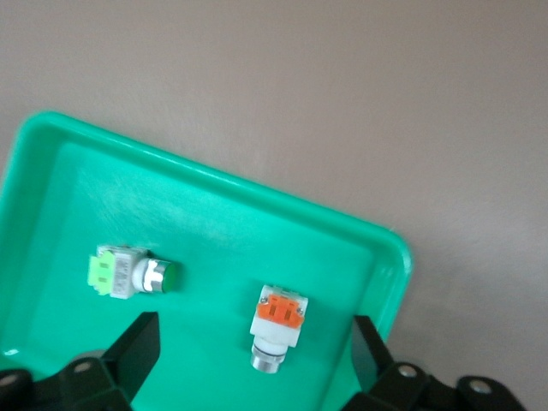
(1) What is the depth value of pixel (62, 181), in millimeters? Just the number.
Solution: 295
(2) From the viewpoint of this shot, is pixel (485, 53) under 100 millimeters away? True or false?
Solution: False
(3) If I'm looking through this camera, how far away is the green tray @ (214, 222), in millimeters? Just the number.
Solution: 284
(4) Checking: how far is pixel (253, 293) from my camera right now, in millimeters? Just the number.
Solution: 283
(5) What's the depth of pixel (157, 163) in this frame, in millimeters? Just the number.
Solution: 271
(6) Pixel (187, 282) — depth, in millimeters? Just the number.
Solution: 289
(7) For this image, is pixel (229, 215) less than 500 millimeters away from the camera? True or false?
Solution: True
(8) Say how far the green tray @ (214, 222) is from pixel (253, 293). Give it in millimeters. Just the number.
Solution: 69
